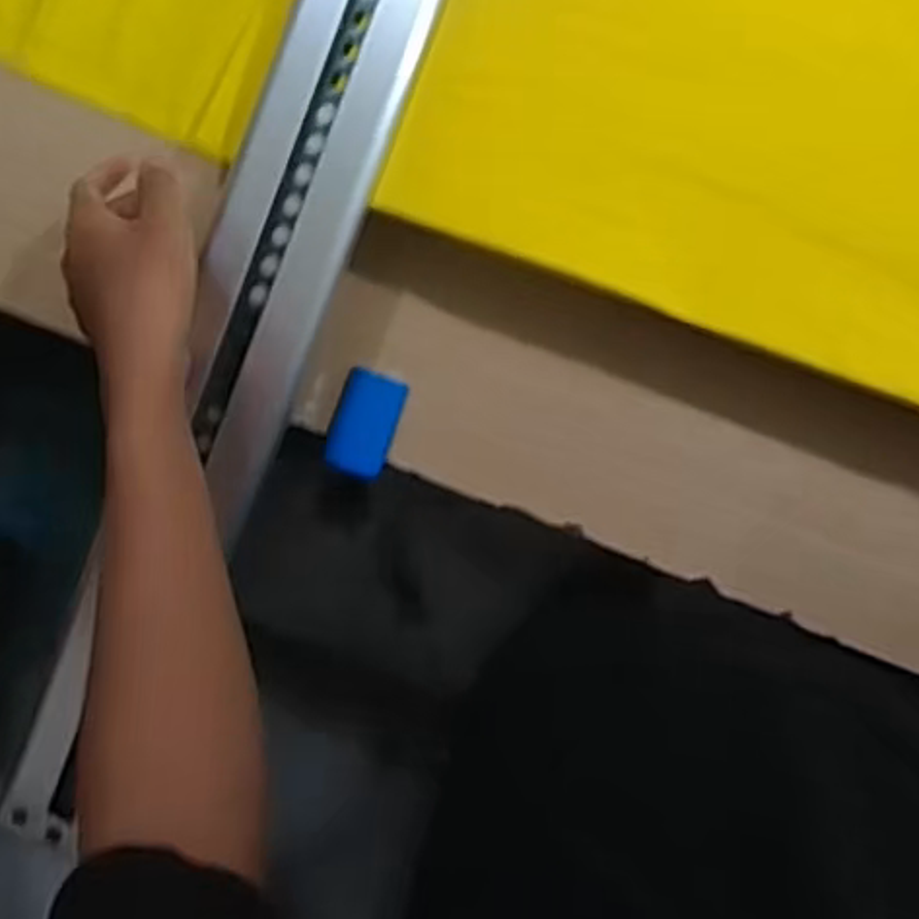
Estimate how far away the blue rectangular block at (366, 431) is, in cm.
74.4
